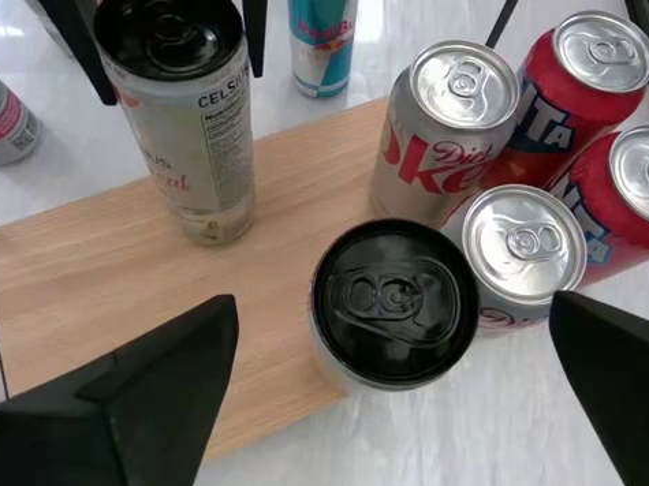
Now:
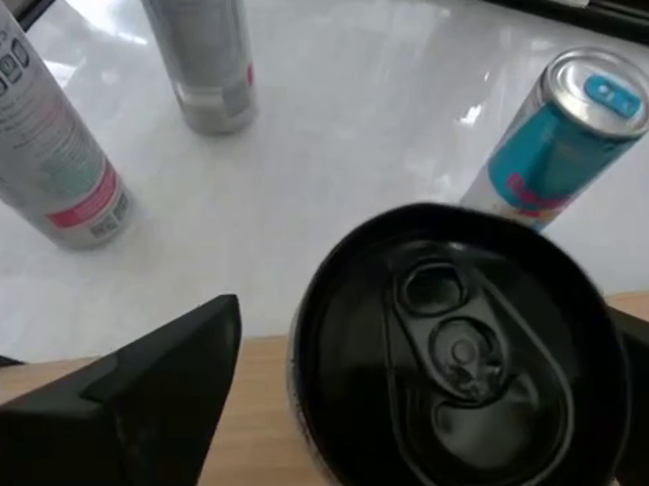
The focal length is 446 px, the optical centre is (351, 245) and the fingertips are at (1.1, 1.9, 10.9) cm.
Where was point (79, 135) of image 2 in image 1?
out of view
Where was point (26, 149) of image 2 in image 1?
out of view
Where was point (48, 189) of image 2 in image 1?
out of view
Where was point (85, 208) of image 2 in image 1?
[1, 123]
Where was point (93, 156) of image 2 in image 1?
out of view
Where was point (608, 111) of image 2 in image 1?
out of view
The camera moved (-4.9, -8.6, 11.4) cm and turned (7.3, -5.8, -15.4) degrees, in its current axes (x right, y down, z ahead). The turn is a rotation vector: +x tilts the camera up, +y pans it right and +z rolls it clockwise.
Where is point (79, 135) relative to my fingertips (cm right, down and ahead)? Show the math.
Same point in image 1: out of view, so can't triangulate
Depth: about 21.9 cm
Right of the camera = (x - centre x) * depth / focal length = (79 - 351) * 21.9 / 446 = -13.4 cm
Down from the camera = (y - centre y) * depth / focal length = (135 - 245) * 21.9 / 446 = -5.4 cm
Offset = (right, down, depth) - fingertips = (-13.4, -5.4, 21.9) - (1.1, 1.9, 10.9) = (-14.5, -7.3, 11.0) cm
Is that point where the fingertips would close? no
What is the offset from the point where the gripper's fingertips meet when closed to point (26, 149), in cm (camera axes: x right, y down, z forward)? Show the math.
Same point in image 1: out of view, so can't triangulate
Depth: about 19.3 cm
Right of the camera = (x - centre x) * depth / focal length = (26 - 351) * 19.3 / 446 = -14.1 cm
Down from the camera = (y - centre y) * depth / focal length = (149 - 245) * 19.3 / 446 = -4.2 cm
Offset = (right, down, depth) - fingertips = (-14.1, -4.2, 19.3) - (1.1, 1.9, 10.9) = (-15.2, -6.1, 8.4) cm
Is that point where the fingertips would close? no
